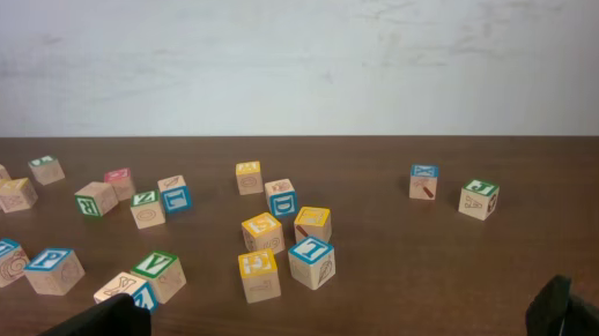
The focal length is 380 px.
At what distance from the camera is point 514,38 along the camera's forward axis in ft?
1.69

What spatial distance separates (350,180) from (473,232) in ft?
0.56

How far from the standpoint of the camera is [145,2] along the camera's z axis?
586 mm

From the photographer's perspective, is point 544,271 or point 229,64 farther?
point 229,64

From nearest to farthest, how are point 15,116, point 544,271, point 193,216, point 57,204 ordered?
point 544,271, point 193,216, point 57,204, point 15,116

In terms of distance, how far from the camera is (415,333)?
0.28 m

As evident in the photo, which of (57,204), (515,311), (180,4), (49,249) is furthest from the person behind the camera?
(180,4)

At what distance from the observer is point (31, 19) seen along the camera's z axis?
2.078 ft

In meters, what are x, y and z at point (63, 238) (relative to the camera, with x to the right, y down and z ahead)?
(-0.267, 0.080, 0.437)

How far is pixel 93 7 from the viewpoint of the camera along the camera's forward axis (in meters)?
0.60

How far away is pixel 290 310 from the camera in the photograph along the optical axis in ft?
1.02

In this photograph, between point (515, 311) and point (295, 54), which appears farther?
point (295, 54)

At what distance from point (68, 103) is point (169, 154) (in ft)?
0.77

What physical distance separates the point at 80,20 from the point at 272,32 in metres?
0.31

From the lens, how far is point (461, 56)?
0.54 m

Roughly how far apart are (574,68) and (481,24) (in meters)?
0.15

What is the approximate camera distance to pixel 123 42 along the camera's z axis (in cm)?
62.2

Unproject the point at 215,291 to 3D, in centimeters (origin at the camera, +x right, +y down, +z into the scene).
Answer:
(-7.5, 11.2, 34.0)

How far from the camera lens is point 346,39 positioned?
1.827 ft

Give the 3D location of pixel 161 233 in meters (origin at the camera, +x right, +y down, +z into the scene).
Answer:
(-0.154, 0.074, 0.428)

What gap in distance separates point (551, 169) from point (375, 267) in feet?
1.01

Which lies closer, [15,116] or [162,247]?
[162,247]

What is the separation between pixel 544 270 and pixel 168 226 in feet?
1.28
